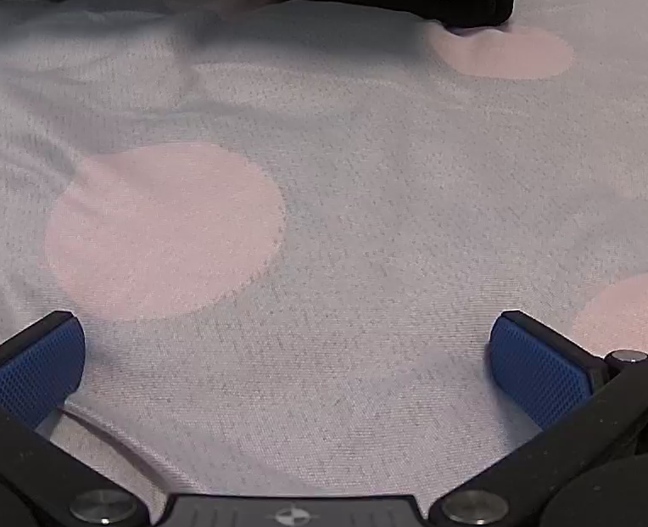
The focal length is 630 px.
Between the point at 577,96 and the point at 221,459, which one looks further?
the point at 577,96

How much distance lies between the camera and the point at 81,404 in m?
0.128

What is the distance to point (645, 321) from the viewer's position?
0.150 m

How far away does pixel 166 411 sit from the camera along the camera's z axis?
0.129 m

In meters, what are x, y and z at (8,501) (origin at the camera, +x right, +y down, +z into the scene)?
(-0.034, 0.027, 0.060)

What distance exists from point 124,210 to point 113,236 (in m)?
0.011

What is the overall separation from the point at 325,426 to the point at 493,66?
18.1 centimetres

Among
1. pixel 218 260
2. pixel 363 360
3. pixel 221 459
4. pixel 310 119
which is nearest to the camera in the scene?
pixel 221 459

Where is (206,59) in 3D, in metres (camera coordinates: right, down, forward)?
(-0.048, -0.083, 0.245)

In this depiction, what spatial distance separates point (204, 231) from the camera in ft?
0.561

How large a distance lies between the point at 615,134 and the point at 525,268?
8.7cm

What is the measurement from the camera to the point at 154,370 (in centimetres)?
13.7

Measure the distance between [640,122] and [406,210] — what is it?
11.3 centimetres

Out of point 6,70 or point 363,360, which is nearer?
point 363,360

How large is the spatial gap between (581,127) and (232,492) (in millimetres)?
176

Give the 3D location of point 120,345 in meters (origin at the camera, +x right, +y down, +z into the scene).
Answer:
(-0.047, 0.020, 0.141)

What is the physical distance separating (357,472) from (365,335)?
0.118 feet

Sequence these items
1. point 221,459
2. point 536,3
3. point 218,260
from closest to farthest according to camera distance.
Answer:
point 221,459 < point 218,260 < point 536,3

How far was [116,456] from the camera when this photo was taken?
12.1cm

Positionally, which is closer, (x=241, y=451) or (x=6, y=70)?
(x=241, y=451)

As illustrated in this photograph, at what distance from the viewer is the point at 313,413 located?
132mm

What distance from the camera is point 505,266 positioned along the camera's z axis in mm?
165

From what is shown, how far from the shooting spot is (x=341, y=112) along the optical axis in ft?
0.717
